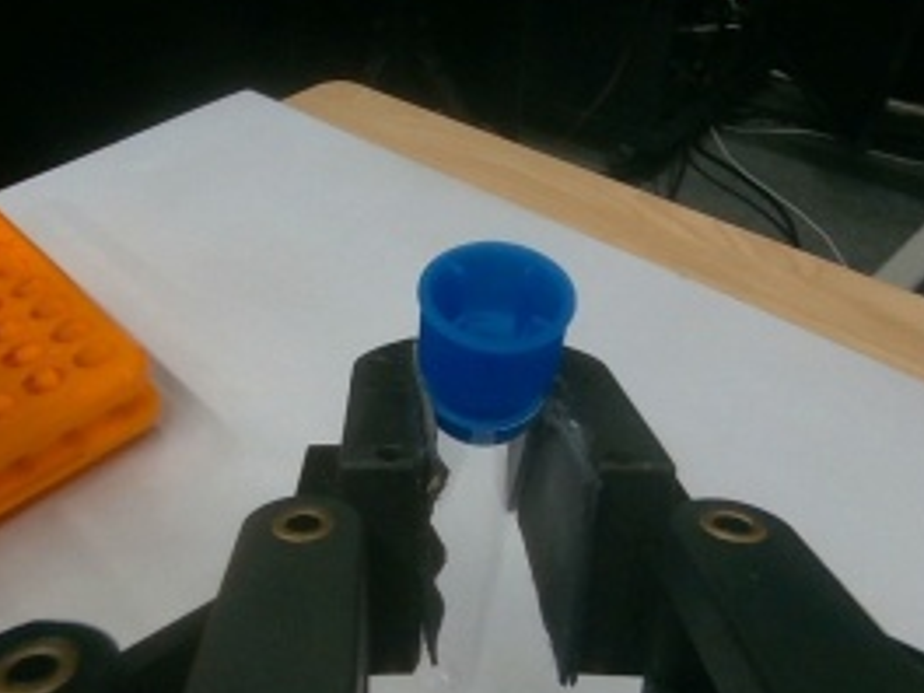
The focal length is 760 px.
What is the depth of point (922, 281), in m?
1.384
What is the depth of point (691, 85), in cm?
171.1
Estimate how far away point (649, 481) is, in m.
0.073
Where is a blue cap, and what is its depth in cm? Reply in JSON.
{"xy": [495, 288], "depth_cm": 7.9}
